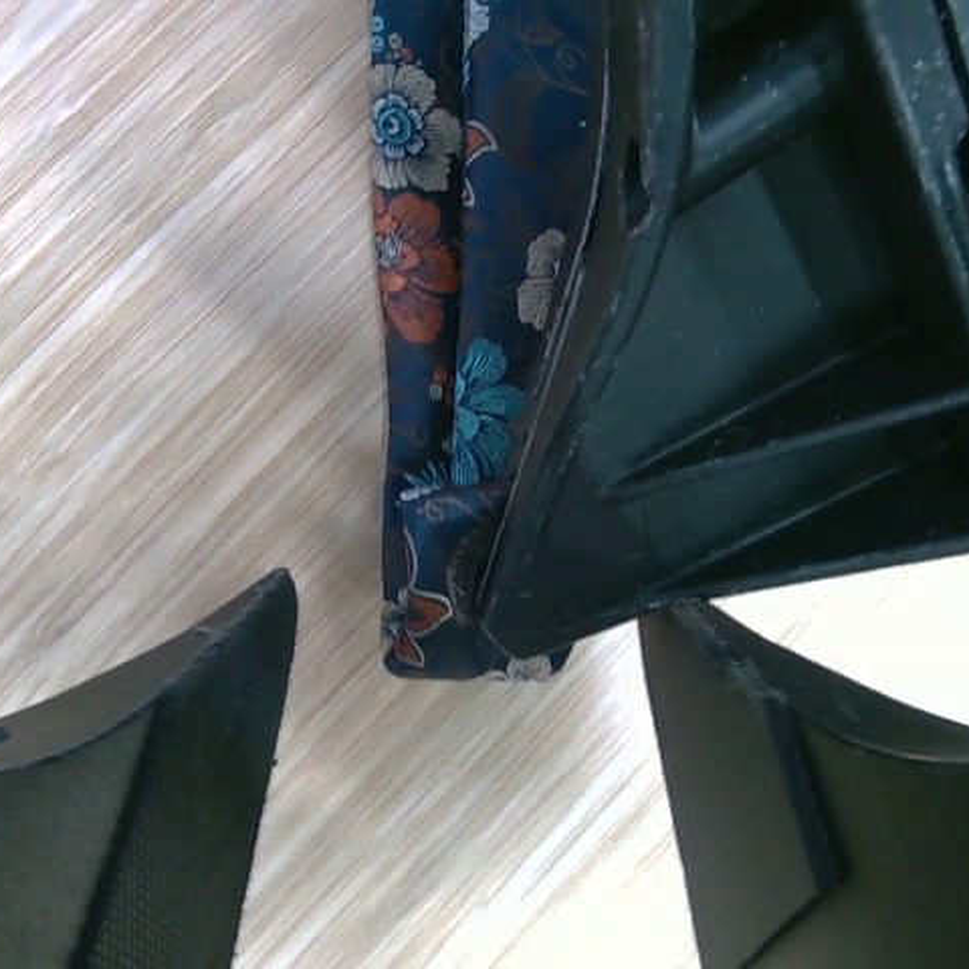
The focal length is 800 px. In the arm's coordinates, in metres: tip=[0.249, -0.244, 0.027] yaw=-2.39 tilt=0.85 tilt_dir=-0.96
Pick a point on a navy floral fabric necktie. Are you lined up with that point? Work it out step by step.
Navy floral fabric necktie: at (477, 79)
Going straight down, the gripper lands at: (472, 586)
Offset right in the image: about 0.001 m
Offset up in the image: about 0.093 m
Image right, in the arm's axes = (cos(yaw), sin(yaw)) = (cos(-2.39), sin(-2.39)) = (-0.731, -0.683)
Image up, in the arm's axes = (-sin(yaw), cos(yaw)) = (0.683, -0.731)
Move = offset right * image right + offset up * image up = 0.001 * (-0.731, -0.683) + 0.093 * (0.683, -0.731) = (0.063, -0.069) m
Goal = tip + move = (0.249, -0.244) + (0.063, -0.069) = (0.312, -0.313) m
Length of the move = sqrt(0.063^2 + (-0.069)^2) = 0.093 m
Lined up (within 0.02 m)? 0.093 >= 0.02, so no
